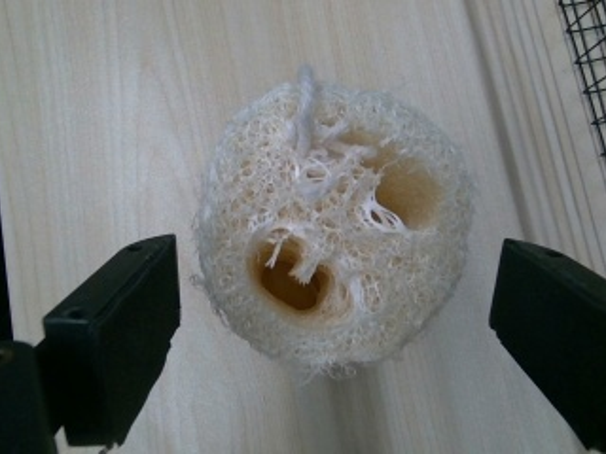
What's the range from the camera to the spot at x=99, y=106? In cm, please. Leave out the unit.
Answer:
17.2
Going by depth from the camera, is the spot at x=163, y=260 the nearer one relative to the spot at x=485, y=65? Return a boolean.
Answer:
True
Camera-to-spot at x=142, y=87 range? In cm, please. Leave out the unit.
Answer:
17.3
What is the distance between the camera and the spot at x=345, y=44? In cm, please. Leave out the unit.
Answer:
17.4
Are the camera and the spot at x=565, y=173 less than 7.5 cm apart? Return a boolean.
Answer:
False
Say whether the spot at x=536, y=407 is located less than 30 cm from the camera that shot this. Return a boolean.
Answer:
True
